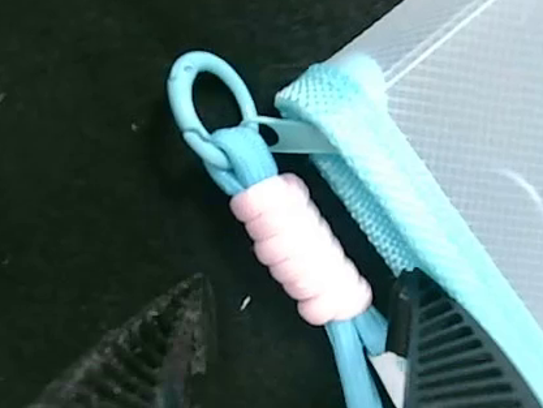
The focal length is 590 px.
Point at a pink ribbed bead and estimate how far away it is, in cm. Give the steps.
Pixel: (302, 254)
Opposite edges: (257, 183), (343, 318)
Size in the image = √((343 - 257)² + (318 - 183)²) = 160 px
Actual size ≈ 3.6 cm
Distance = focal length · actual size / size in the image = 590 · 3.6 / 160 = 13.3 cm
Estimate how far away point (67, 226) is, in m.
0.124
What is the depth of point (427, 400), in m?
0.091
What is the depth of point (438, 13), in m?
0.128
